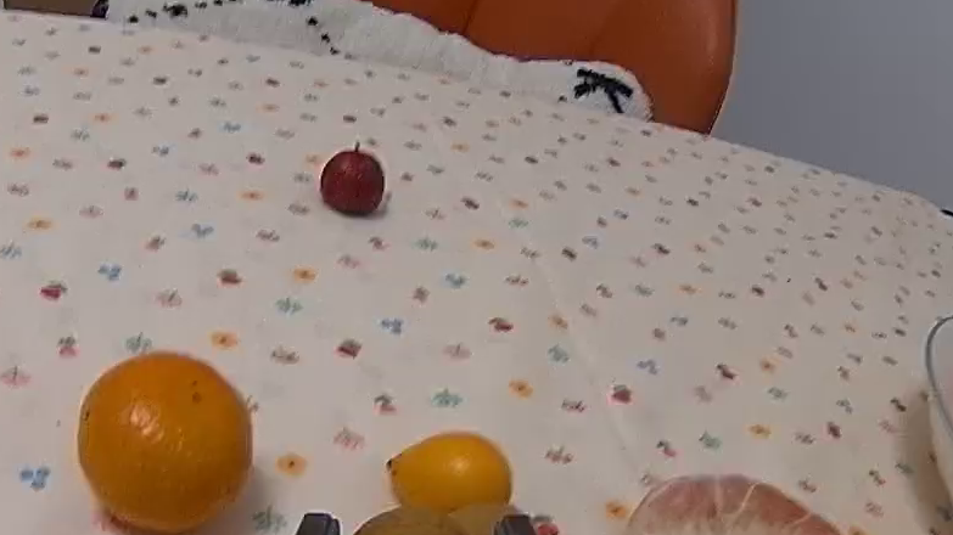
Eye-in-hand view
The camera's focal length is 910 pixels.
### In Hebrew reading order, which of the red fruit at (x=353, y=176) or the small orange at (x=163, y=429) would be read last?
the small orange

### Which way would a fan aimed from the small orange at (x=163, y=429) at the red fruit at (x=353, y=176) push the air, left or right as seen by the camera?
right

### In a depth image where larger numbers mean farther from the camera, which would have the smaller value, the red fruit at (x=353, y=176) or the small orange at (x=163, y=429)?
the small orange

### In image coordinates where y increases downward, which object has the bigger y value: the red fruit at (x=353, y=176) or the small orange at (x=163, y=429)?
the small orange

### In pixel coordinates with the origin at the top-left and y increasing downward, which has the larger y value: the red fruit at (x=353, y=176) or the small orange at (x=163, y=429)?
the small orange

